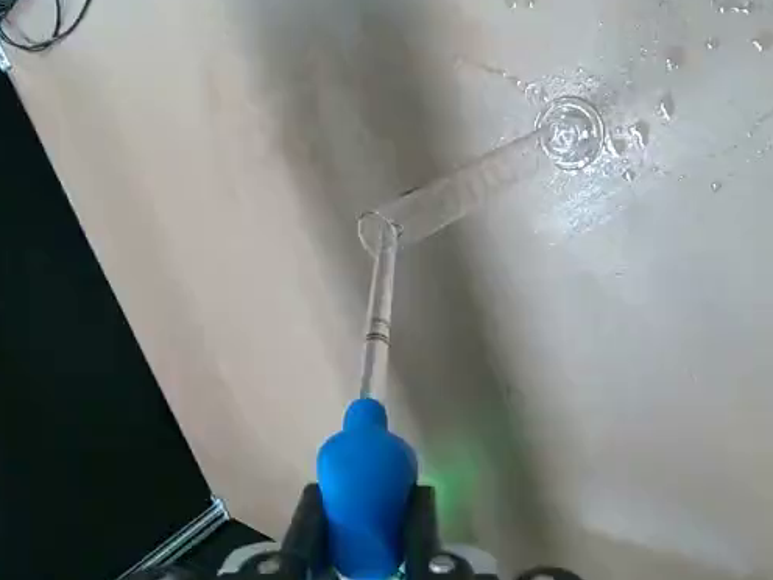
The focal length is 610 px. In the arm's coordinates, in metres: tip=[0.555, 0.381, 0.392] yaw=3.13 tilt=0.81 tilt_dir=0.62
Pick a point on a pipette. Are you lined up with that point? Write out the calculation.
Pipette: pixel (368, 456)
Going straight down, the gripper lands at: (764, 143)
Error right in the picture ≈ 0.002 m
Error up in the picture ≈ 0.024 m (measured in the arm's xy plane; from this camera angle, the point appears below the landing spot)
Picture right, in the arm's axes = (cos(yaw), sin(yaw)) = (cos(3.13), sin(3.13)) = (-1.000, 0.012)
Picture up, in the arm's axes = (-sin(yaw), cos(yaw)) = (-0.012, -1.000)
Move = error right × picture right + error up × picture up = 0.002 × (-1.000, 0.012) + 0.024 × (-0.012, -1.000) = (-0.002, -0.024) m
Goal = tip + move = (0.555, 0.381) + (-0.002, -0.024) = (0.553, 0.357) m
Distance to move = √((-0.002)² + (-0.024)²) = 0.024 m
Lined up (within 0.02 m)? 0.024 ≥ 0.02, so no
